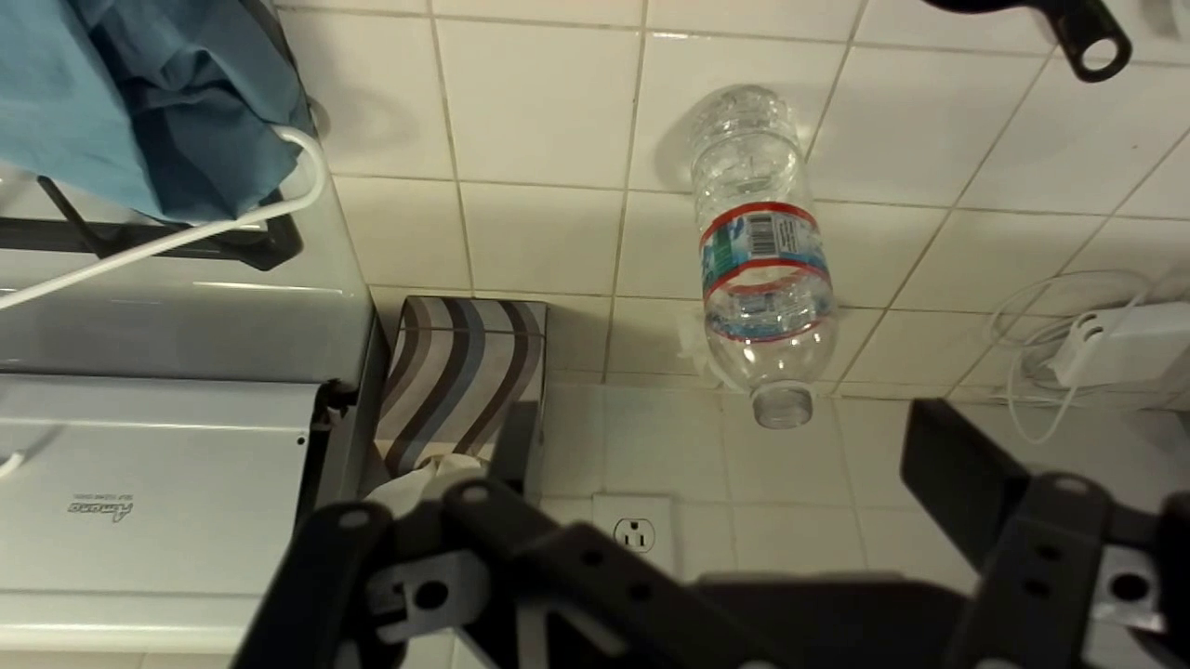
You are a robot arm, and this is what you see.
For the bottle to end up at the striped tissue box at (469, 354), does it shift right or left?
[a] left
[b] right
[a]
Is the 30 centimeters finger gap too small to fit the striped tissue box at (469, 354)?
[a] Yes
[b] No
[b]
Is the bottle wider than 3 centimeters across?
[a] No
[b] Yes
[b]
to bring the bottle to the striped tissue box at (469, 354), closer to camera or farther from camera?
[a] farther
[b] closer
[a]
